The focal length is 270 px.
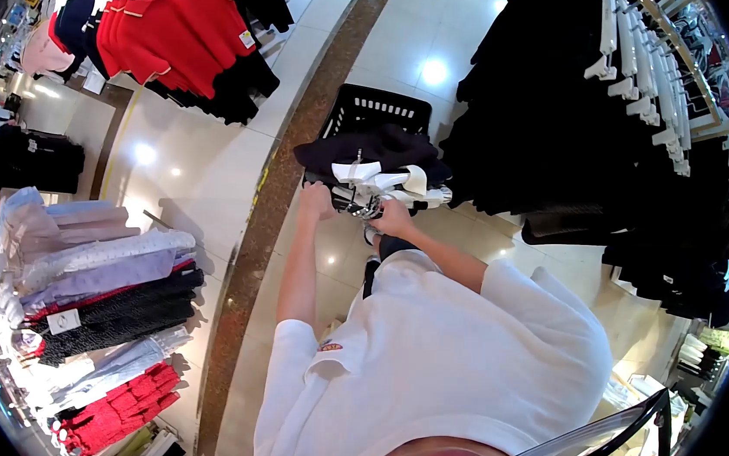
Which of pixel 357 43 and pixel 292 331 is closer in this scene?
pixel 292 331

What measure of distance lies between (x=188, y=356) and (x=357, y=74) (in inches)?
87.06

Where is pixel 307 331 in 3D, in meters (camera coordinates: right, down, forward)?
(-0.081, 0.153, 0.366)

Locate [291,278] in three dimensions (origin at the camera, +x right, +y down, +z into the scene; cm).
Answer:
(-12.2, 8.7, 43.5)

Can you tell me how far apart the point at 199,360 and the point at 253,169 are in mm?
1403

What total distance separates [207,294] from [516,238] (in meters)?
1.925

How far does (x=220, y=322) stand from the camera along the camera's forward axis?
4.817 feet

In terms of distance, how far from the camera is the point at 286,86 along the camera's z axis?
1.363 metres

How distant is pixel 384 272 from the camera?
2.026 ft

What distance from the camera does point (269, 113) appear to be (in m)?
1.377

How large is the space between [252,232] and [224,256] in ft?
0.790

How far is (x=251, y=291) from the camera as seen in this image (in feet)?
4.784

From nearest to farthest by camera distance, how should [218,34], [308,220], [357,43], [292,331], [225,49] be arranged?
[292,331] → [308,220] → [218,34] → [225,49] → [357,43]

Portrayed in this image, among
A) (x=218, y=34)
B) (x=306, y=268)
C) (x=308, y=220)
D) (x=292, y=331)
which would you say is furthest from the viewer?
(x=218, y=34)

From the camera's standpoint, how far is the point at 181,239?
1.156m

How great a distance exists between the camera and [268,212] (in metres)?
1.413

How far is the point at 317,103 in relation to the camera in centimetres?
136.8

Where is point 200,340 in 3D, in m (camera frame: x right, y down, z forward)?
(-1.093, 0.788, 1.443)

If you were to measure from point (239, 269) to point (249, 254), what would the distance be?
0.372 feet

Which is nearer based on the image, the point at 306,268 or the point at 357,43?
the point at 306,268

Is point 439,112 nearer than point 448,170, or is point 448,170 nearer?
point 448,170

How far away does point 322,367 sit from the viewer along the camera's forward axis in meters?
0.327

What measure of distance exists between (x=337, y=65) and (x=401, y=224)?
1274 millimetres
